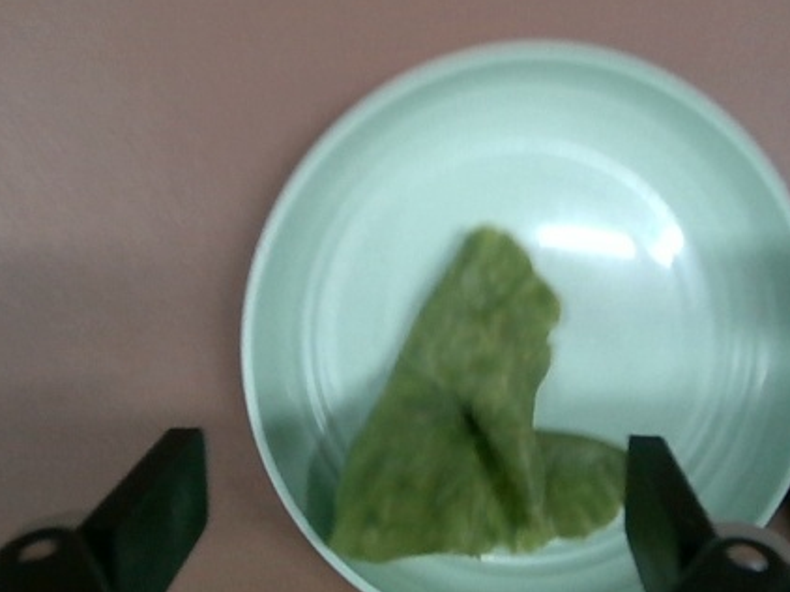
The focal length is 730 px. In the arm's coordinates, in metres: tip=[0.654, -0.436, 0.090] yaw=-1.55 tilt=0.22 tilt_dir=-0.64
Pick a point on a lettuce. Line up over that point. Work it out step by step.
Lettuce: pixel (467, 441)
Going straight down, the gripper lands at: (402, 407)
Error right in the image ≈ 0.021 m
Error up in the image ≈ -0.011 m
Image right, in the arm's axes = (cos(yaw), sin(yaw)) = (cos(-1.55), sin(-1.55)) = (0.021, -1.000)
Image up, in the arm's axes = (-sin(yaw), cos(yaw)) = (1.000, 0.021)
Move = error right × image right + error up × image up = 0.021 × (0.021, -1.000) + (-0.011) × (1.000, 0.021) = (-0.011, -0.021) m
New position = tip + move = (0.654, -0.436) + (-0.011, -0.021) = (0.643, -0.457) m
Length of the move = √((-0.011)² + (-0.021)²) = 0.024 m
Lined up to begin with (within 0.02 m)? 0.024 ≥ 0.02, so no
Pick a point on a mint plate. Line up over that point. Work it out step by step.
Mint plate: pixel (712, 178)
Going straight down, the gripper lands at: (402, 407)
Error right in the image ≈ 0.112 m
Error up in the image ≈ 0.074 m
Image right, in the arm's axes = (cos(yaw), sin(yaw)) = (cos(-1.55), sin(-1.55)) = (0.021, -1.000)
Image up, in the arm's axes = (-sin(yaw), cos(yaw)) = (1.000, 0.021)
Move = error right × image right + error up × image up = 0.112 × (0.021, -1.000) + 0.074 × (1.000, 0.021) = (0.076, -0.110) m
New position = tip + move = (0.654, -0.436) + (0.076, -0.110) = (0.730, -0.546) m
Length of the move = √(0.076² + (-0.110)²) = 0.134 m
Lined up to begin with (within 0.02 m)? 0.134 ≥ 0.02, so no
